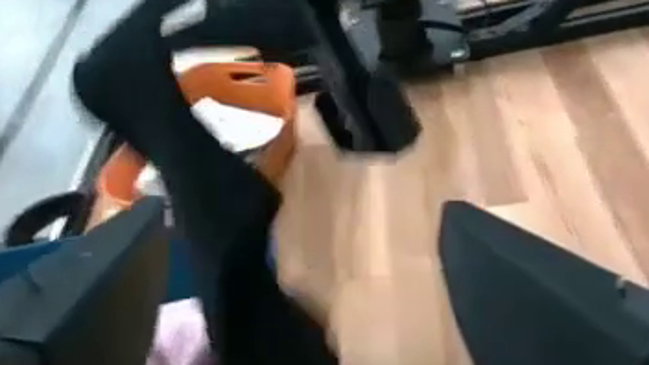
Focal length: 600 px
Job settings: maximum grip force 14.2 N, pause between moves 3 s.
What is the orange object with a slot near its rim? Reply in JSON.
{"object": "bin"}
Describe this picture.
A blurry wrist-camera view shows dark gripper fingers at the edges, a black object crossing the left side, orange containers with white items, and a light wood-look surface with black equipment at the top.
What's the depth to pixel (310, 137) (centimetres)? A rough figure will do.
66 cm
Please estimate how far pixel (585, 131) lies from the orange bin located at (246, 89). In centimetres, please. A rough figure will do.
34 cm
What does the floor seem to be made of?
It seems to be made of wood or wood-look planks.
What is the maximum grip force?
14.2 N
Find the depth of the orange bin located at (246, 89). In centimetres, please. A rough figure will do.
66 cm
